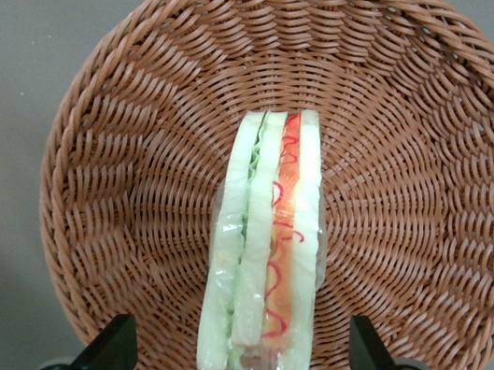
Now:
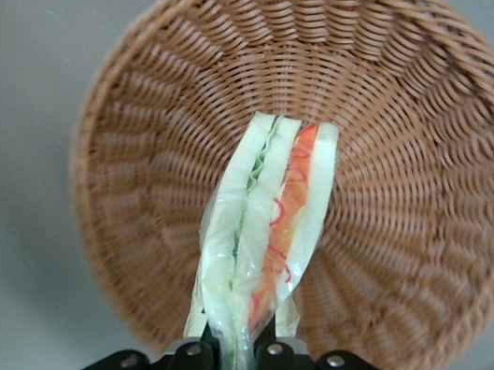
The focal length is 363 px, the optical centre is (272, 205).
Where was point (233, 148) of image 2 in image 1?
[224, 165]
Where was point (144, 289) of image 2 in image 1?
[138, 339]
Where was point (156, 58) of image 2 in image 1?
[130, 78]
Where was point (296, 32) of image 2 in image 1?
[278, 39]
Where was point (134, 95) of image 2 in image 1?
[108, 122]
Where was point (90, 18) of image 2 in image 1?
[45, 45]
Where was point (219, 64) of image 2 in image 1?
[198, 80]
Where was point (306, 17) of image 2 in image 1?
[289, 22]
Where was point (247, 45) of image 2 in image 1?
[227, 58]
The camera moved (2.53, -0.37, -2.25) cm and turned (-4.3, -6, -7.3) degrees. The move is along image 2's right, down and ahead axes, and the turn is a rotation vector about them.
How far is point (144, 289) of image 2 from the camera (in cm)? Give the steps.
Match in image 1: (138, 339)
Lens distortion: small
Corrected for the turn = (138, 339) rotated by (4.3, 6, 7.3) degrees = (169, 290)
Disparity in x = 169 - 144 = 25 px
Pixels from centre = 169 - 272 = -103 px
Depth = (focal length × move right - pixels from centre × move ahead) / disparity = (363 × 2.53 - (-103) × (-2.25)) / 25 = (918.39 - 231.75) / 25 = 686.64 / 25 = 27.5 cm
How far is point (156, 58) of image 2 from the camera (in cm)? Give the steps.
Match in image 1: (130, 78)
Lens distortion: small
Corrected for the turn = (130, 78) rotated by (4.3, 6, 7.3) degrees = (187, 37)
Disparity in x = 187 - 156 = 31 px
Pixels from centre = 187 - 272 = -85 px
Depth = (focal length × move right - pixels from centre × move ahead) / disparity = (363 × 2.53 - (-85) × (-2.25)) / 31 = (918.39 - 191.25) / 31 = 727.14 / 31 = 23.5 cm
